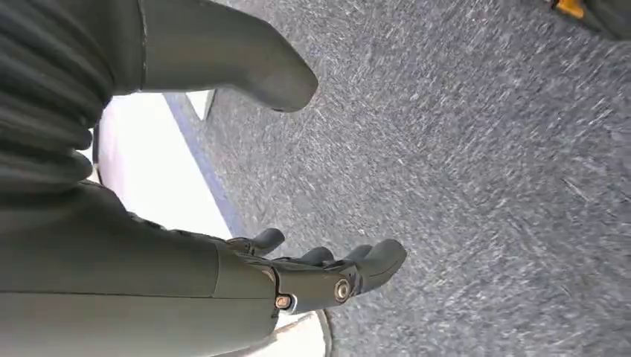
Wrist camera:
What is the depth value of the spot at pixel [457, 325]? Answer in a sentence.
Its depth is about 27.7 in.

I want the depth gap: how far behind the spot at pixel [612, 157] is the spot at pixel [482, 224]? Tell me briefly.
Roughly 5.9 in farther from the camera.

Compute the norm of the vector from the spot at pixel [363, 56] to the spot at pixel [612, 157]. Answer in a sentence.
It comes to 21.2 in.

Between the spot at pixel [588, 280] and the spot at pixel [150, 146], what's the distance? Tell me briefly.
About 81.8 in, straight-line.

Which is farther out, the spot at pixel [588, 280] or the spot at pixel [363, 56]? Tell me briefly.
The spot at pixel [363, 56].

